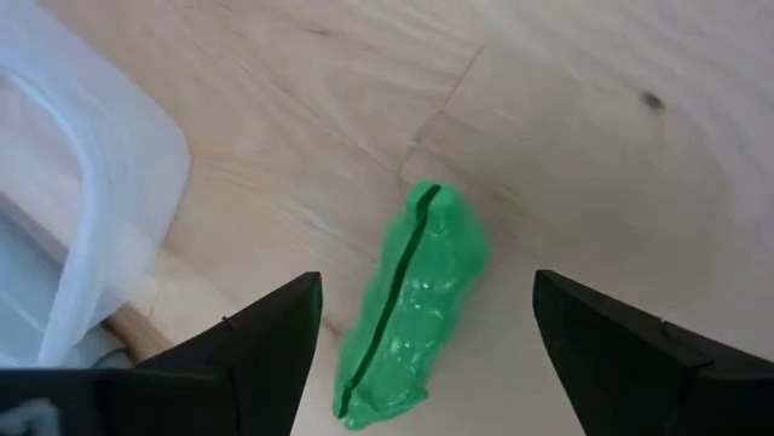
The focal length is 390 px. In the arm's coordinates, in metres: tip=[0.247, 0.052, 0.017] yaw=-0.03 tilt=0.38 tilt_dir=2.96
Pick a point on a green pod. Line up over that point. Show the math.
Green pod: at (416, 302)
Going straight down, the gripper lands at: (427, 287)
Gap right in the image ≈ -0.003 m
Gap up in the image ≈ -0.005 m
Image right, in the arm's axes = (cos(yaw), sin(yaw)) = (cos(-0.03), sin(-0.03)) = (1.000, -0.030)
Image up, in the arm's axes = (-sin(yaw), cos(yaw)) = (0.030, 1.000)
Move = gap right × image right + gap up × image up = -0.003 × (1.000, -0.030) + (-0.005) × (0.030, 1.000) = (-0.003, -0.005) m
Target = tip + move = (0.247, 0.052) + (-0.003, -0.005) = (0.244, 0.047) m
Distance to move = √((-0.003)² + (-0.005)²) = 0.006 m
Lined up to begin with (within 0.02 m)? 0.006 < 0.02, so yes
